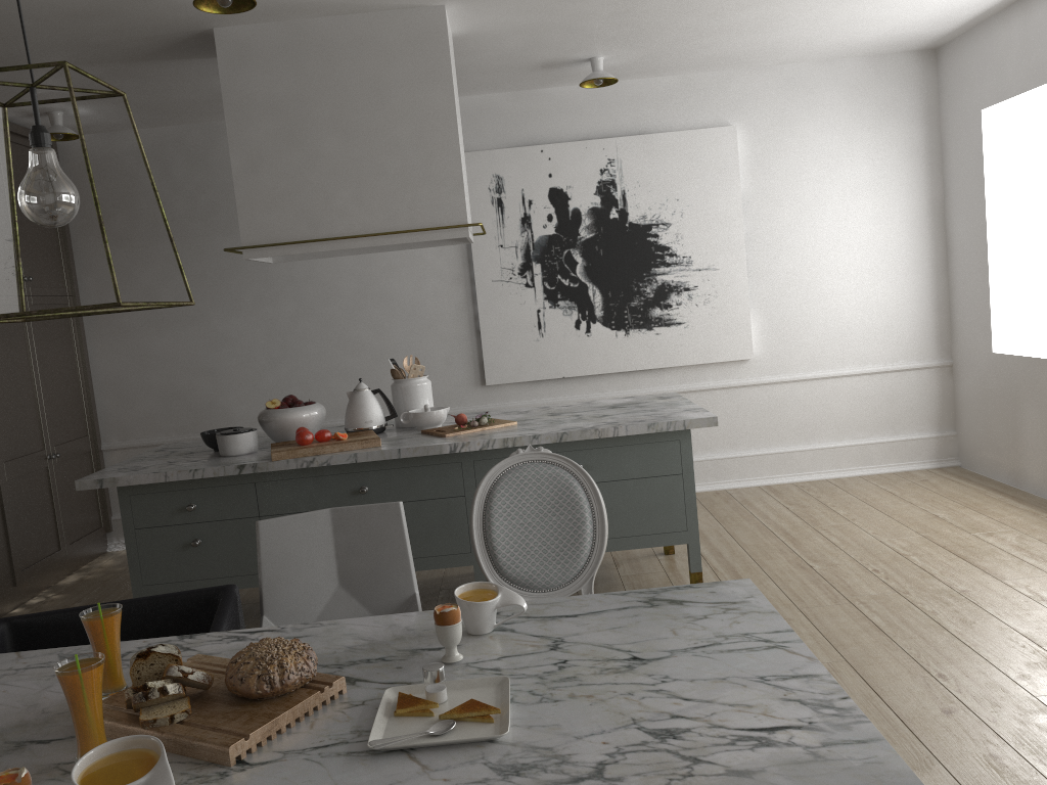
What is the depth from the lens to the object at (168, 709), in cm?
144.9
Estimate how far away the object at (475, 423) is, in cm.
359.9
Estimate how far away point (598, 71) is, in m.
4.490
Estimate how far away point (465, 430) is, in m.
3.631
